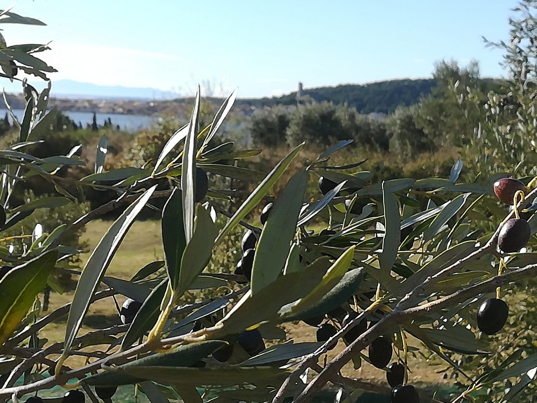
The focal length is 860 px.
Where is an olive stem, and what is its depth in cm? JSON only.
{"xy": [405, 356], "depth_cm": 42.6}
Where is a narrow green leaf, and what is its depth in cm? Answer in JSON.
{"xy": [99, 267], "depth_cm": 33.1}
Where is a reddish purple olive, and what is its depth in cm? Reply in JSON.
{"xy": [380, 352], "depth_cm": 45.3}
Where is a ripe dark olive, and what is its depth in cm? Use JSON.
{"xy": [492, 316], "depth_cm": 42.9}
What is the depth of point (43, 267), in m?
0.306
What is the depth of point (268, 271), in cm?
30.4
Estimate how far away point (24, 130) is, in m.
0.584
